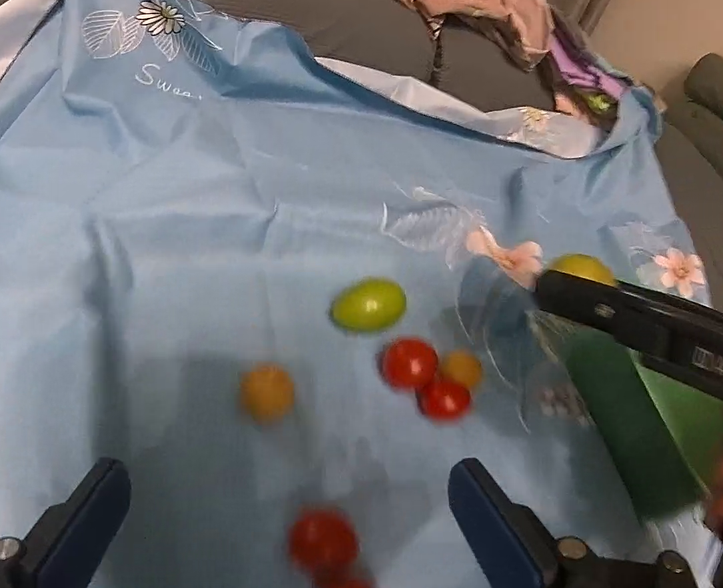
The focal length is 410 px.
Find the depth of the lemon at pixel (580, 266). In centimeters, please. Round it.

19 cm

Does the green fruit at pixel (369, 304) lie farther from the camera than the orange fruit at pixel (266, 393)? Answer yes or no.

Yes

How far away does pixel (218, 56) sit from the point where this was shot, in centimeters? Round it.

38 cm

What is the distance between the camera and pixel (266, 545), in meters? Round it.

0.14 m

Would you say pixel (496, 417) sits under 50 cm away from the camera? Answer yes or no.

Yes

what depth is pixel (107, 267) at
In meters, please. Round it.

0.19 m

